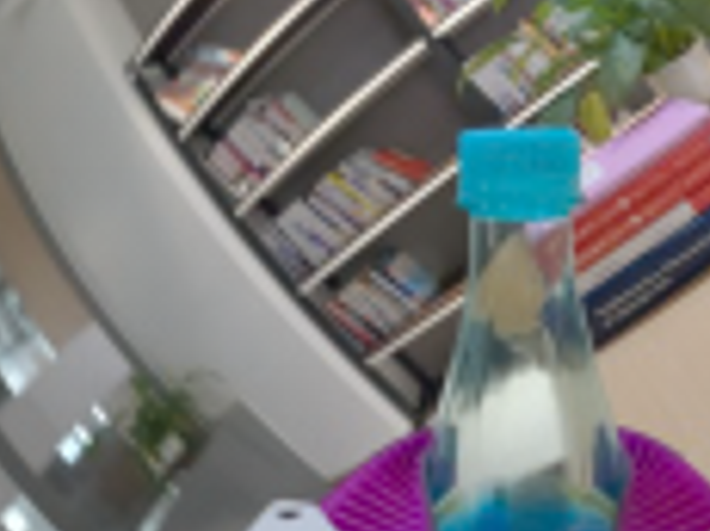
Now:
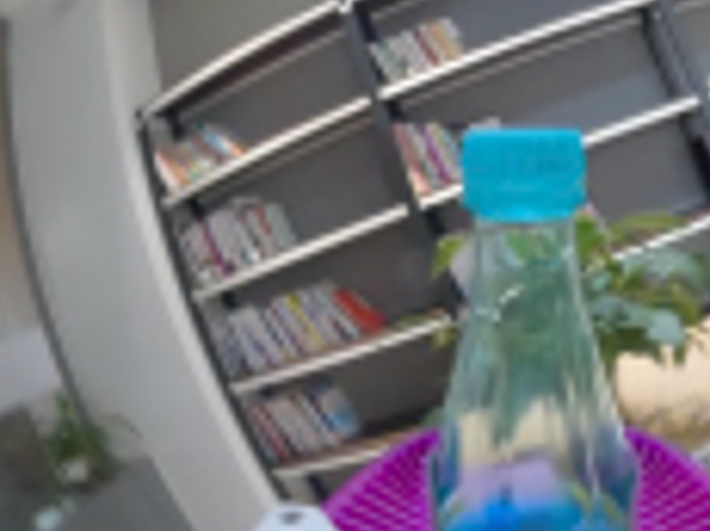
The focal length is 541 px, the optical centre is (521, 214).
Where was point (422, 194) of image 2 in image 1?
[434, 24]
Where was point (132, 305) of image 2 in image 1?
[179, 248]
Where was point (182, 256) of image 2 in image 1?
[214, 180]
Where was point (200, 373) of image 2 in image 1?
[266, 287]
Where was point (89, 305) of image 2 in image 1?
[136, 271]
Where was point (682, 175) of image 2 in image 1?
out of view
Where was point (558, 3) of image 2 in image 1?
out of view
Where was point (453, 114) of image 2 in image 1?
out of view
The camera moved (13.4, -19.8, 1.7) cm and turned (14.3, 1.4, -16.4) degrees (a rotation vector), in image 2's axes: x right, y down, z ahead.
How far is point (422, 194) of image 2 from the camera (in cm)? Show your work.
In image 1: (434, 24)
Lens distortion: too large to triangulate
Depth ≈ 187.3 cm
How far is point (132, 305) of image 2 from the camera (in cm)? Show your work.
In image 1: (179, 248)
Lens distortion: too large to triangulate
Depth ≈ 182.5 cm
